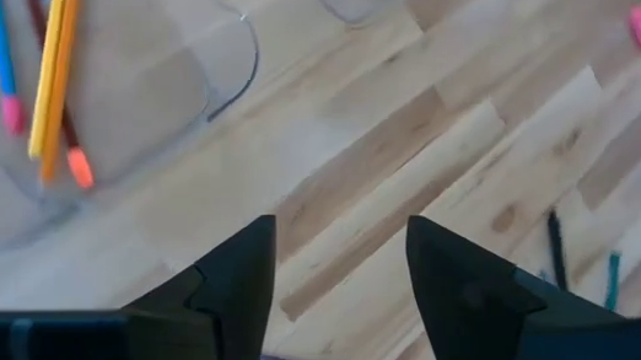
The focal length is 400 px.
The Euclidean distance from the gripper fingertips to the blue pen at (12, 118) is twenty-six centimetres.
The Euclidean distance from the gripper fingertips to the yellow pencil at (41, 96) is twenty-four centimetres.
